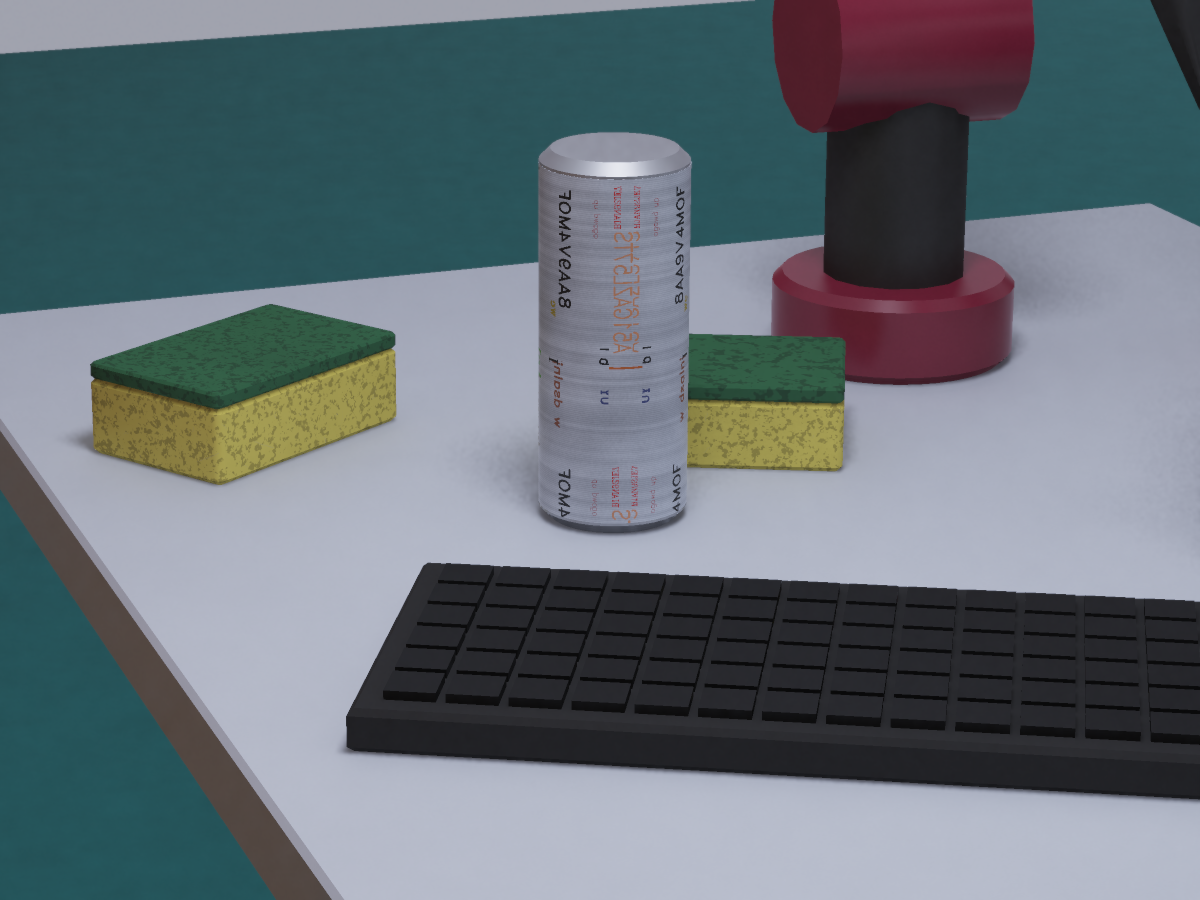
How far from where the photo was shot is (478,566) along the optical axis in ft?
3.755

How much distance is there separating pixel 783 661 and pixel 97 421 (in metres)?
0.346

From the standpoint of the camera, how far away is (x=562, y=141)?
3.977 ft

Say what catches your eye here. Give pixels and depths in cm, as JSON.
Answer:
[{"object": "keyboard", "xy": [790, 679], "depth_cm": 105.3}]

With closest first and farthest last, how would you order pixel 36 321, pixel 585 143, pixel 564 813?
pixel 564 813, pixel 585 143, pixel 36 321

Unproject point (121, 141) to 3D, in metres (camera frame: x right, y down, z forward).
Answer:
(-0.687, -0.443, 4.993)

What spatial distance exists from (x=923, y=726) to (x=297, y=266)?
11.106 ft

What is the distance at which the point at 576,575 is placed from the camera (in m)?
1.137

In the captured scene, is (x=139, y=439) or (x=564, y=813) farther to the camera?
(x=139, y=439)

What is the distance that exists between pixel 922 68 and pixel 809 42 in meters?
0.048

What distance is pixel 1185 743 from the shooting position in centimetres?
101.5

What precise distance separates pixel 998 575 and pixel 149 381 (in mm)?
322

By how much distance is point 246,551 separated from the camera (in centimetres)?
120.6

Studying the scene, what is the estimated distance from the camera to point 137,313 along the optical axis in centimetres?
148.5

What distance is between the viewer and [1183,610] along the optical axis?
3.641 ft

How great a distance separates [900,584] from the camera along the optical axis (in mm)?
1179

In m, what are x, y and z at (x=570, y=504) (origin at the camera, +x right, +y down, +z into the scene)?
(-0.010, 0.019, 1.223)

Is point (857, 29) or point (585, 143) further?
point (857, 29)
